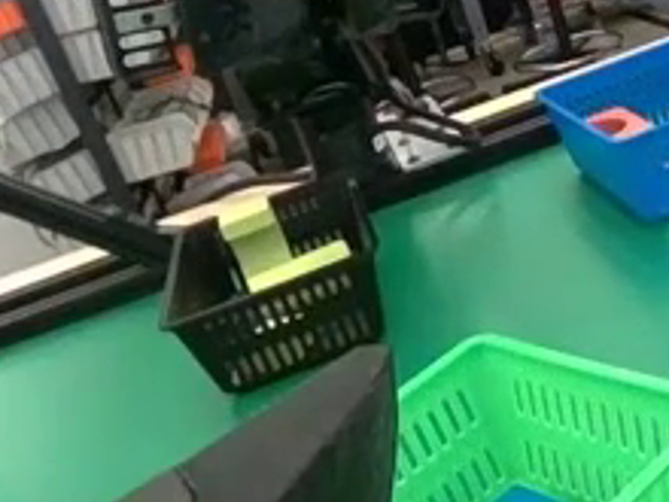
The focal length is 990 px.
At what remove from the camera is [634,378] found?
11.15 inches

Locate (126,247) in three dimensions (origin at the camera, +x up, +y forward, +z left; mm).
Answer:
(3, 682, 132)

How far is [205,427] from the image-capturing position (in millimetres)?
493

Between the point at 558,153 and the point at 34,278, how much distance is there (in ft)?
1.27

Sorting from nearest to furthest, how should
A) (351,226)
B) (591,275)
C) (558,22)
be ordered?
(591,275) < (351,226) < (558,22)

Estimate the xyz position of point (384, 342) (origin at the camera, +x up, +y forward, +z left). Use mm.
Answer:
(-46, 502, -27)

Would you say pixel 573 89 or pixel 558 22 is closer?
pixel 573 89

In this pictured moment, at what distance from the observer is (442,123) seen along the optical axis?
0.70 m

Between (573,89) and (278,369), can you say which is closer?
(278,369)

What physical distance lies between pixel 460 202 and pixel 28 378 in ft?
0.93

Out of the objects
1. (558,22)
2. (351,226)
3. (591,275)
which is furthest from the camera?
(558,22)

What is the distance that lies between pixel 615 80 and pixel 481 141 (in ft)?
0.37

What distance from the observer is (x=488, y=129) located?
0.70 m

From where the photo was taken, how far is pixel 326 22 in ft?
1.74

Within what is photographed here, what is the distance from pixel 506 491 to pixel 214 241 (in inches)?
12.53

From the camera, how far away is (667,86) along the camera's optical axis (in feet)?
1.94

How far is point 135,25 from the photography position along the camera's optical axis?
50.5cm

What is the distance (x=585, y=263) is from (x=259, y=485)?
1.472 feet

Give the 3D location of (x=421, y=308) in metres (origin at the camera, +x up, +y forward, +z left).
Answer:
(-0.030, 0.523, -0.048)

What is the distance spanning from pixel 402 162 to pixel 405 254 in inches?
4.18

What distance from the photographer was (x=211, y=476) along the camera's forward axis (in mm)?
77

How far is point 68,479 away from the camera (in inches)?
19.69

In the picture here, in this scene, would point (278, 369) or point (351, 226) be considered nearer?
point (278, 369)
